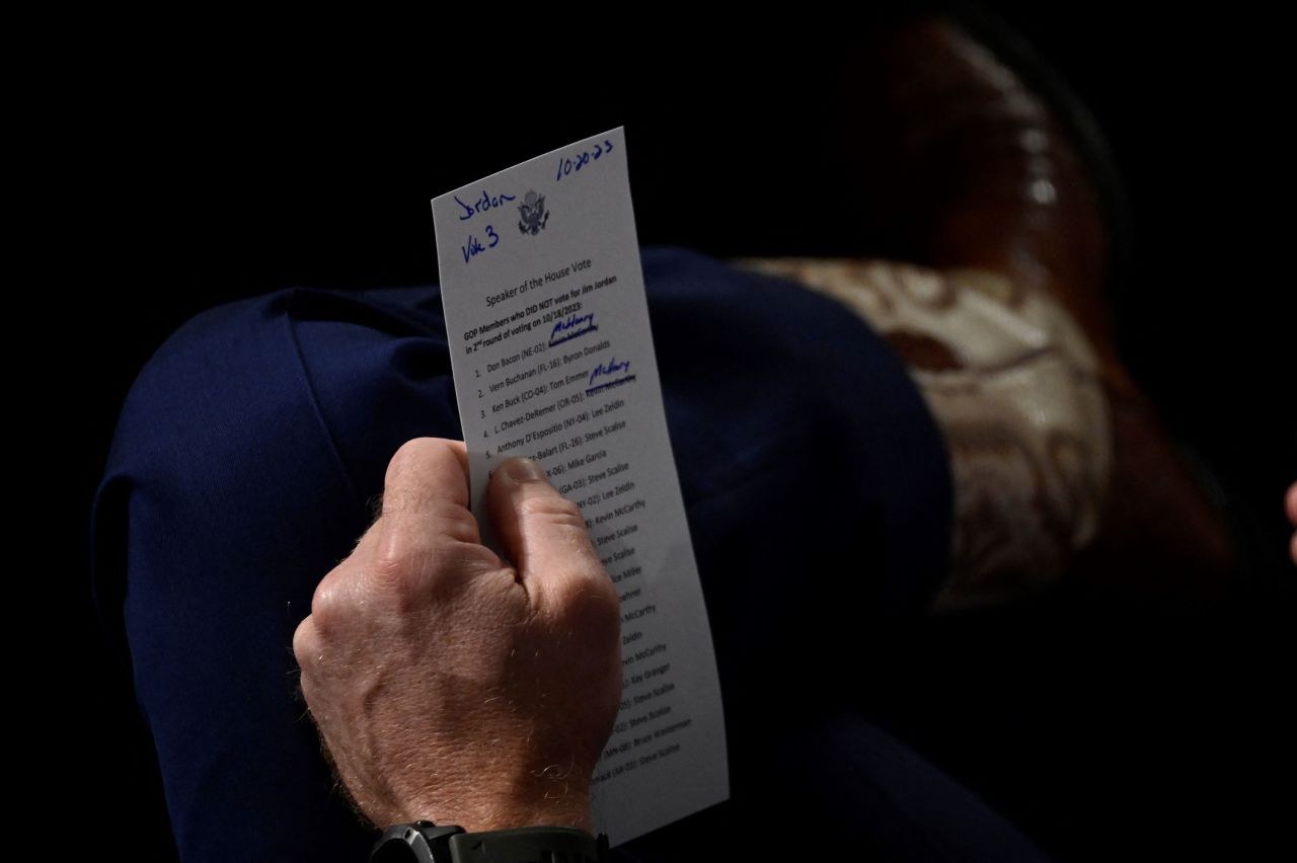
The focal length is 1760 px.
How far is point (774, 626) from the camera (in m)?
0.830
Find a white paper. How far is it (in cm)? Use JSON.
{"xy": [588, 445], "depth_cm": 66.3}
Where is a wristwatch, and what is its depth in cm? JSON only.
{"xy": [486, 845], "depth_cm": 60.5}
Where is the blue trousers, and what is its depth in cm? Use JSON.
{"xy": [754, 501], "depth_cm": 81.5}
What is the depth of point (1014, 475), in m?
1.014
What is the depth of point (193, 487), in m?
0.687
